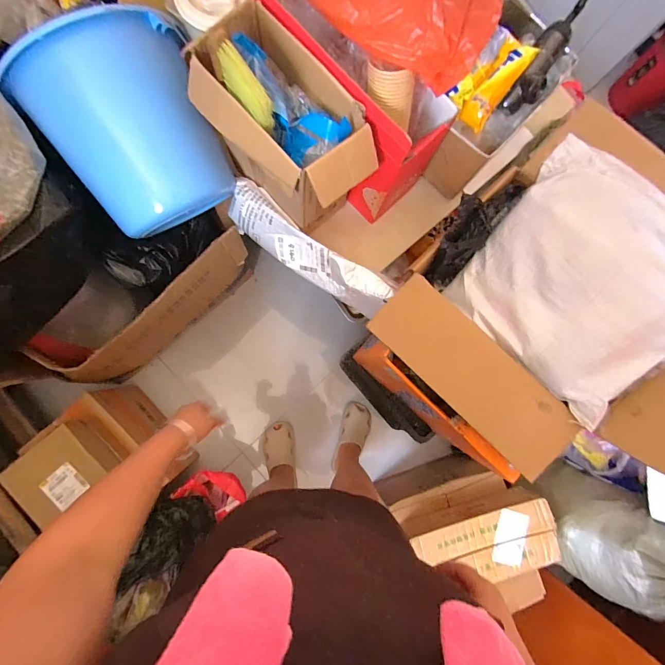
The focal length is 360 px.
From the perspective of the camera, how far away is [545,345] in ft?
1.96

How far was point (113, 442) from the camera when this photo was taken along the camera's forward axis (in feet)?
2.96

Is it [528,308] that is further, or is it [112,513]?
[528,308]

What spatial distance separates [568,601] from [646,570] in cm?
29.9

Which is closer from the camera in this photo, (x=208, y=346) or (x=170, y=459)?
(x=170, y=459)

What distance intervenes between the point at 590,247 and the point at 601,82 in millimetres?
1463

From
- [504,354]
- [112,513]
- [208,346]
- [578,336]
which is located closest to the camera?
[112,513]

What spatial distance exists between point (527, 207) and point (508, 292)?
0.486 feet

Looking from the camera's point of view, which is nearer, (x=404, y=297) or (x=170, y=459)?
(x=170, y=459)

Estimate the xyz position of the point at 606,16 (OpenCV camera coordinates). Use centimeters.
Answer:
(104.1, -120.4, 135.8)

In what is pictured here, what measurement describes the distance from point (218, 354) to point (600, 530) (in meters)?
1.66

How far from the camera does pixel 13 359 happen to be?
68.1 centimetres

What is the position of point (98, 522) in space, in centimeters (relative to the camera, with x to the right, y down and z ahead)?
(-23.4, 19.0, 35.6)

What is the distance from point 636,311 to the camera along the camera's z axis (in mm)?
532

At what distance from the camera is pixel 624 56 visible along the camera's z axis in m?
1.37

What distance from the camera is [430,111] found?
0.60 metres

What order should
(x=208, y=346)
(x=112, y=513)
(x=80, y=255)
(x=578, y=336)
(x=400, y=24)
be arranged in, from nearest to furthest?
(x=112, y=513), (x=400, y=24), (x=578, y=336), (x=80, y=255), (x=208, y=346)

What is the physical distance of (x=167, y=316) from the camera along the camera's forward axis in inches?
33.69

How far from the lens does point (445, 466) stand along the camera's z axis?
3.704 feet

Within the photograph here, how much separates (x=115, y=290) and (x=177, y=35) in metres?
0.52

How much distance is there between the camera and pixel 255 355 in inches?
76.05

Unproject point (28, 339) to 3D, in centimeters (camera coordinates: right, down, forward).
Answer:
(-58.9, 1.3, 69.2)

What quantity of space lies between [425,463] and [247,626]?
1.06 meters
